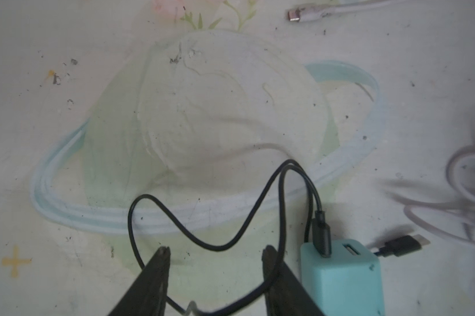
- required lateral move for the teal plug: right
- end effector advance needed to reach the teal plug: 10 mm
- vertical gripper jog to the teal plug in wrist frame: down: 31 mm
